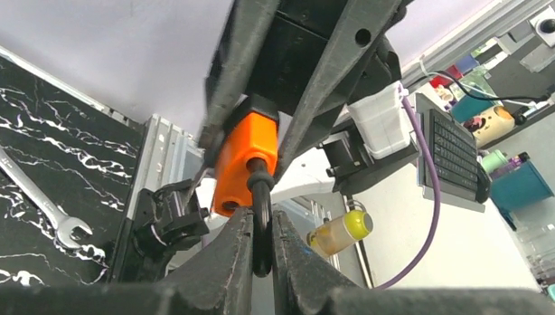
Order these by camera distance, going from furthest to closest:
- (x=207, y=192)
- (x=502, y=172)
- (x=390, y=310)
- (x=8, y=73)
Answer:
(x=502, y=172) > (x=8, y=73) > (x=207, y=192) > (x=390, y=310)

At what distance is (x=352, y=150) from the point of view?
566mm

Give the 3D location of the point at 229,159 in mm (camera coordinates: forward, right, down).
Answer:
(164, -20, 1)

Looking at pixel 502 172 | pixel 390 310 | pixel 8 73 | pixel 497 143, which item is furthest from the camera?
pixel 497 143

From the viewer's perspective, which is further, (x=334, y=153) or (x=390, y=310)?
(x=334, y=153)

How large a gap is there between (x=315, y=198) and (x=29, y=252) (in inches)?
30.46

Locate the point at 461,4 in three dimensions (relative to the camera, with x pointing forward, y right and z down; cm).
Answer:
(67.3, 31.2, -26.0)

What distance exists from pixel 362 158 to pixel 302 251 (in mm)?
475

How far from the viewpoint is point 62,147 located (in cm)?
60.6

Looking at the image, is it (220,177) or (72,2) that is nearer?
(220,177)

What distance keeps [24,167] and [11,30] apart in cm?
25.0

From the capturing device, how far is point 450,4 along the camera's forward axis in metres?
0.67

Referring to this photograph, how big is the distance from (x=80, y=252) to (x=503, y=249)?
7.030 ft

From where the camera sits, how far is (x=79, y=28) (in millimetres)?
643

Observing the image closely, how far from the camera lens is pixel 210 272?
0.272 feet

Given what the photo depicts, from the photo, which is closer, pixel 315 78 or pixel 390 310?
pixel 390 310

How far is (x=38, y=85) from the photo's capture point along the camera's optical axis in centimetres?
63.6

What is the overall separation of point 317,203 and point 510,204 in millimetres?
1861

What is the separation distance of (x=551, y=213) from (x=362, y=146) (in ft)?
7.43

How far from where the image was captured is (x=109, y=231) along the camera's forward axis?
0.59 meters

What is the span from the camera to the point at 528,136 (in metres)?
2.65

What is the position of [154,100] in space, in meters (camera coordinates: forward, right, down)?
(0.775, -0.246, -0.114)

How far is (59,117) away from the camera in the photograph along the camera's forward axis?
0.63 metres
